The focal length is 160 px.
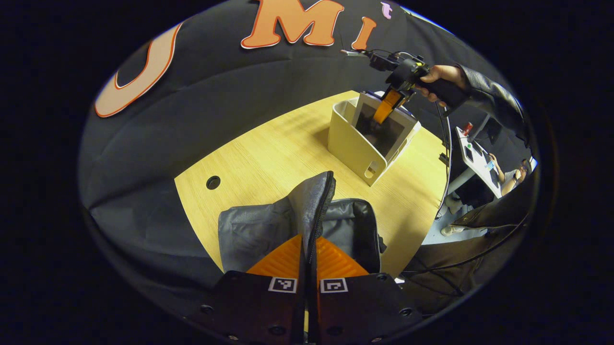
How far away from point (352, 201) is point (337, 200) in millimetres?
41

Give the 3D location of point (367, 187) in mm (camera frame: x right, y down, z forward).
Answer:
(206, 39, 482)

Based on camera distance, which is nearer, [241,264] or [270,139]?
[241,264]

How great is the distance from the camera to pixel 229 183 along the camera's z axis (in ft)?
1.55

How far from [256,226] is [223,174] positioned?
26.7cm

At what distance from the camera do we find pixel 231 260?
11.74 inches

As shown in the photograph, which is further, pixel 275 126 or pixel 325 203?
pixel 275 126

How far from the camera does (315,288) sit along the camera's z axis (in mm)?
64

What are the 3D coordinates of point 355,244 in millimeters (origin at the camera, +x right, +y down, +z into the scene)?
(127, 197, 346)

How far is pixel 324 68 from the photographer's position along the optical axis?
20.99 inches

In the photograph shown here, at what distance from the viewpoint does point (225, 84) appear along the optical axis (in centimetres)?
33.9

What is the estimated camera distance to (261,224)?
0.37m

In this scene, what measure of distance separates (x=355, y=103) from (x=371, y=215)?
428 millimetres

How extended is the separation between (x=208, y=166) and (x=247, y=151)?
0.17 meters

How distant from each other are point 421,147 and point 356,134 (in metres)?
0.49

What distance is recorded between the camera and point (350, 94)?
0.85m

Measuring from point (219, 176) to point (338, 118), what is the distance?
454mm

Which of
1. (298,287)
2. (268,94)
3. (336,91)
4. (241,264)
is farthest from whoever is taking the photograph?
(336,91)

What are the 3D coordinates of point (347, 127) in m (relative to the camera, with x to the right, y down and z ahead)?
(0.119, -0.163, 0.411)

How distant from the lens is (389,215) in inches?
16.59

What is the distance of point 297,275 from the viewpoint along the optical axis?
0.08 meters

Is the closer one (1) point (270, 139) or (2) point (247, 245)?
(2) point (247, 245)

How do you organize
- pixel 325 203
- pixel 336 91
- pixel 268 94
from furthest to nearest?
pixel 336 91, pixel 268 94, pixel 325 203
